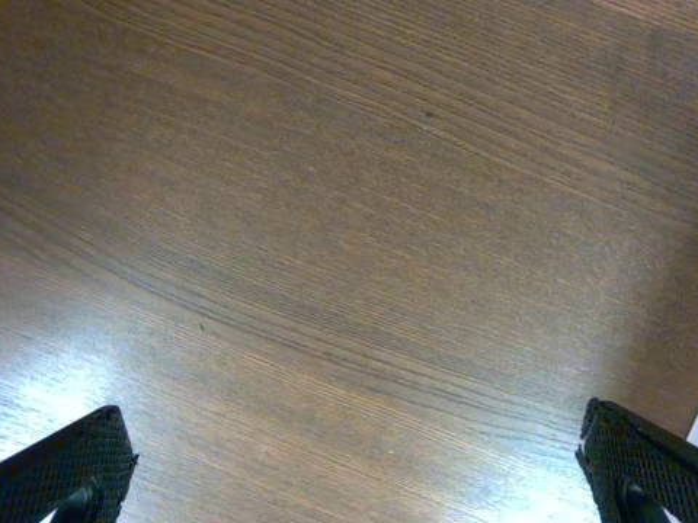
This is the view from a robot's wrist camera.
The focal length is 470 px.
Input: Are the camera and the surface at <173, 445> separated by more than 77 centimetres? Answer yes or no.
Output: no
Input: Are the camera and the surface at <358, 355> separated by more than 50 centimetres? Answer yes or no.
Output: no
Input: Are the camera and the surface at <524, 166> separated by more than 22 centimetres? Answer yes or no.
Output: yes
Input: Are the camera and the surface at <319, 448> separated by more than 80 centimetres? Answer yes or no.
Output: no
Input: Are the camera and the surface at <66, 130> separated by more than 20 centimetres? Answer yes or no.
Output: yes
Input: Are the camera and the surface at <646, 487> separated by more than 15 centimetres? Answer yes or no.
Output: no
